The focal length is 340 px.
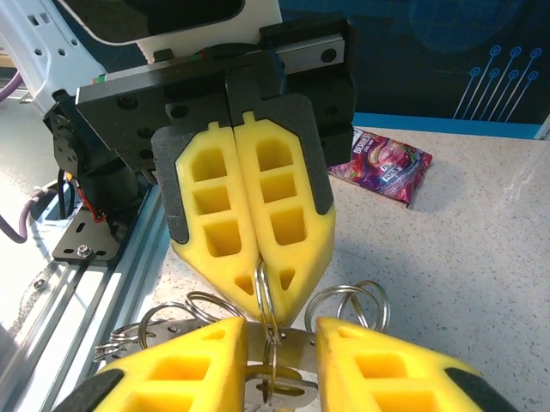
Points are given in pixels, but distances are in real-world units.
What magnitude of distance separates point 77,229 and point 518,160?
2.242 feet

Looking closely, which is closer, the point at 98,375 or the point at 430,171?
the point at 98,375

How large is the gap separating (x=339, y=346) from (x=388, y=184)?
16.83 inches

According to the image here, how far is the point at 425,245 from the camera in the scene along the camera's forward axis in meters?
0.417

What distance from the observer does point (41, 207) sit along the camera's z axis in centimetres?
42.0

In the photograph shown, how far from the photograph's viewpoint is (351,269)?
382 mm

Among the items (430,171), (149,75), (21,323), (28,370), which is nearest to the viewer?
(149,75)

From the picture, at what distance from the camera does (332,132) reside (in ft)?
0.507

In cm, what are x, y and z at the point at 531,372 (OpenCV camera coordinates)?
(23.7, 15.1, 30.9)

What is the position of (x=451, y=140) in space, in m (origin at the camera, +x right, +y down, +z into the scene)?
(0.317, -0.125, 0.605)

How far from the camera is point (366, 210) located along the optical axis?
17.90 inches

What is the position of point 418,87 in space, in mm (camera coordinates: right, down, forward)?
(273, -236, 643)

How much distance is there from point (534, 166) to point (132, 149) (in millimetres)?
654

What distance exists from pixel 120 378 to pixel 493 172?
619 millimetres

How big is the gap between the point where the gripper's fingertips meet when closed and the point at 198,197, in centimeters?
4.8

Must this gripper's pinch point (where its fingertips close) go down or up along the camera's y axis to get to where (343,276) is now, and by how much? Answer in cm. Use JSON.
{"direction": "down", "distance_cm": 4.0}

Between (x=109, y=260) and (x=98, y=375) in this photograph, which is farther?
(x=109, y=260)

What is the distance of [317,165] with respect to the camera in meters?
0.105

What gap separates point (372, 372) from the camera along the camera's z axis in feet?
0.238

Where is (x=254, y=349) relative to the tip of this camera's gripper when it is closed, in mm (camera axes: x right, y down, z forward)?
(-8, 7, 5)

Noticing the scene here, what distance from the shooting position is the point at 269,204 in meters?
0.102

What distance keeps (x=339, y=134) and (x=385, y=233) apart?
0.981ft

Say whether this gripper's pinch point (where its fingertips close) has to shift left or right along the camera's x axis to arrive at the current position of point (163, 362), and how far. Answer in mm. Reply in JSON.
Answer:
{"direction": "left", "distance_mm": 25}

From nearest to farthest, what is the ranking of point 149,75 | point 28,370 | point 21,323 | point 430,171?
1. point 149,75
2. point 28,370
3. point 21,323
4. point 430,171

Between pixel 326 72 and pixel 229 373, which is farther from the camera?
pixel 326 72

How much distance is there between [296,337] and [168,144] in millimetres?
72

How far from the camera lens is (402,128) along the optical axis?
2.088 ft
